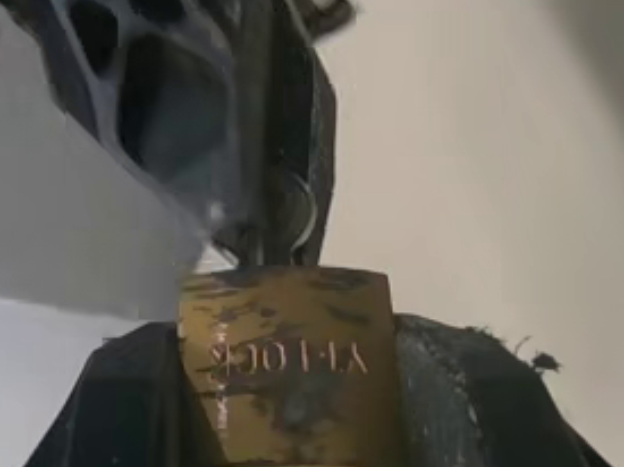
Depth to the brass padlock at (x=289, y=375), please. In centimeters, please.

around 9.0 centimeters

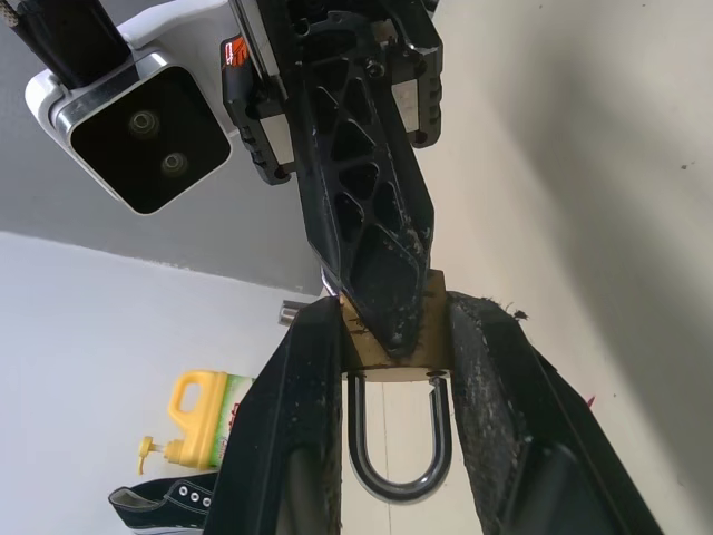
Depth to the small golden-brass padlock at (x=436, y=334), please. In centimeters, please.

around 8.9 centimeters

